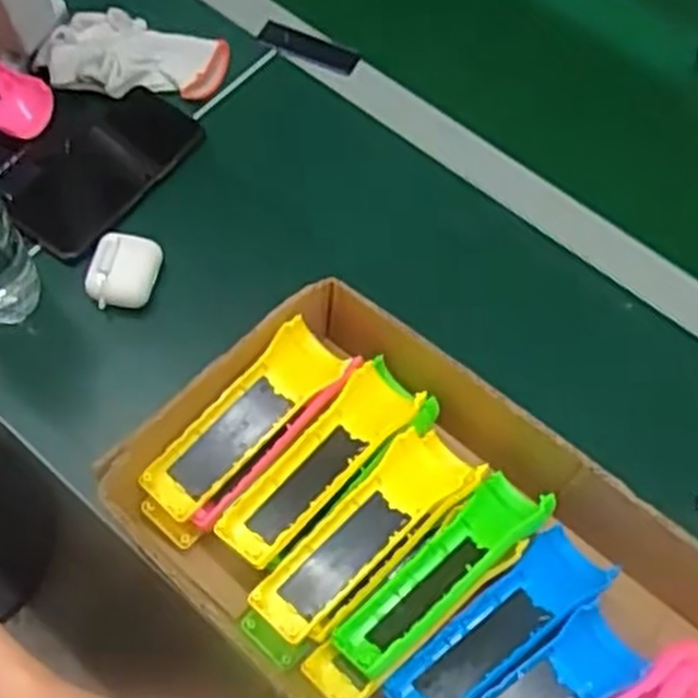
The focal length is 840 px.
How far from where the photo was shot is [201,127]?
75.7 cm

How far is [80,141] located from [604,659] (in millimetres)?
586

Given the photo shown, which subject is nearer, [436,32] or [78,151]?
[78,151]

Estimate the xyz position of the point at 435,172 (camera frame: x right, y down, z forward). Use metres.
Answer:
(0.069, -0.143, 0.738)

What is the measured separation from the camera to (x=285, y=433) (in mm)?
555

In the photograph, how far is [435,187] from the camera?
0.732 m

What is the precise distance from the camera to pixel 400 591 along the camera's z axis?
0.520m

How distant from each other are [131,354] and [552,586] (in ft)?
1.181

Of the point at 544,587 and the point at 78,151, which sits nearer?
the point at 544,587

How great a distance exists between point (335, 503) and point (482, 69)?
597mm

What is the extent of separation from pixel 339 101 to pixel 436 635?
0.479m

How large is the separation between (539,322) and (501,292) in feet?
0.127

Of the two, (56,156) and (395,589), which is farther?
(56,156)

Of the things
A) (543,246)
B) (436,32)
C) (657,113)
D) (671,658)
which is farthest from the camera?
(436,32)

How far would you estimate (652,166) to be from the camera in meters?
0.852

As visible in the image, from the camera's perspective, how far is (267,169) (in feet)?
2.454

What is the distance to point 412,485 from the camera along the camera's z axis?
0.537 metres

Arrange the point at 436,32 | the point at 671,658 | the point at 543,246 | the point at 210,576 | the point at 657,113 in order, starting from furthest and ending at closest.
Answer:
the point at 436,32, the point at 657,113, the point at 543,246, the point at 210,576, the point at 671,658

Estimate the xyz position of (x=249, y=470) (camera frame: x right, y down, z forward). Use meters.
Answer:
(-0.066, 0.080, 0.547)

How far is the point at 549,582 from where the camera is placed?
20.83 inches

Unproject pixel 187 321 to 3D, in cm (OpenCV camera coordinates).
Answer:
(-13.0, -2.1, 67.7)

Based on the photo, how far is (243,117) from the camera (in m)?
0.771

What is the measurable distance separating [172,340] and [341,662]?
0.968 feet
